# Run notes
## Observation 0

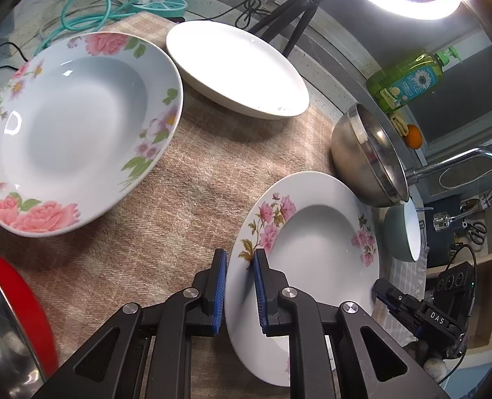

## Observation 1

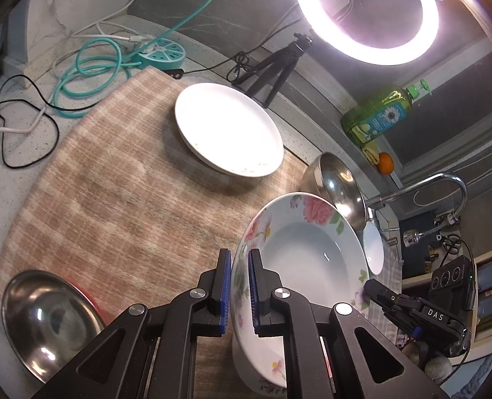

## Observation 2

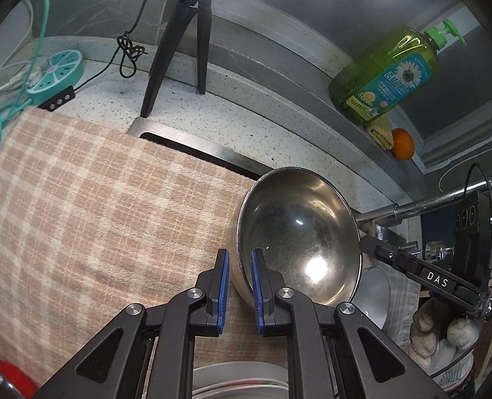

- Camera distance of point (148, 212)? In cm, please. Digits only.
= 17.3
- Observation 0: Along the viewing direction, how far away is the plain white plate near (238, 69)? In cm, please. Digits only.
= 21.0
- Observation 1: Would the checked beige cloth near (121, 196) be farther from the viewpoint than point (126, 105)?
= No.
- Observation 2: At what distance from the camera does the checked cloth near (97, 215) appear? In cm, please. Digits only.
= 14.9
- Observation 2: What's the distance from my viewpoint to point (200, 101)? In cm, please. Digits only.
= 27.5
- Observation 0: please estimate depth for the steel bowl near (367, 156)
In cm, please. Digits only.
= 17.5
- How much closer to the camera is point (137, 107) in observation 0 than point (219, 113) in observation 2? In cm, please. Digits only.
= 16.2
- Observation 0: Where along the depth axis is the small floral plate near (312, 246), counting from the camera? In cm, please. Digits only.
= 17.3
